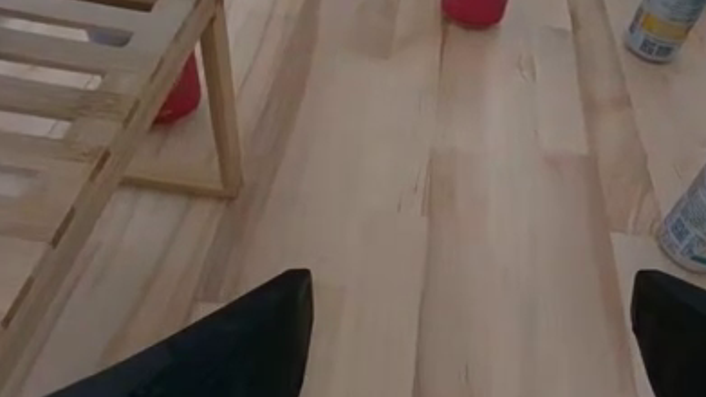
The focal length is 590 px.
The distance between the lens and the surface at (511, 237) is 0.415m.
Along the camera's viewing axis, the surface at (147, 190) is 0.423m out.
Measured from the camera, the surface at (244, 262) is 0.389m away.
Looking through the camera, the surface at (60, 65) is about 0.242m away.
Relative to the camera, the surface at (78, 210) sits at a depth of 0.200m.
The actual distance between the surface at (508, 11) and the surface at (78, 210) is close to 0.530m.
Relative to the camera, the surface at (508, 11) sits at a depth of 0.616m.
